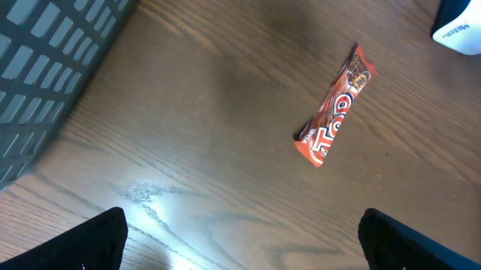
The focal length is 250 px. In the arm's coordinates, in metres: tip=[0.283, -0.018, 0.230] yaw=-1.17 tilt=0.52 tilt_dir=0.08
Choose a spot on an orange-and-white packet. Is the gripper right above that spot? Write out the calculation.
Orange-and-white packet: at (313, 143)
Where the gripper would land: (210, 165)
Error right in the image ~ 0.136 m
Error up in the image ~ 0.032 m
Image right, in the arm's axes = (cos(yaw), sin(yaw)) = (cos(-1.17), sin(-1.17)) = (0.390, -0.921)
Image up, in the arm's axes = (-sin(yaw), cos(yaw)) = (0.921, 0.390)
Move = error right * image right + error up * image up = 0.136 * (0.390, -0.921) + 0.032 * (0.921, 0.390) = (0.083, -0.113) m
New position = tip + move = (0.283, -0.018) + (0.083, -0.113) = (0.366, -0.131) m
Distance to move = sqrt(0.083**2 + (-0.113)**2) = 0.140 m
Lined up (within 0.02 m)? 0.140 >= 0.02, so no
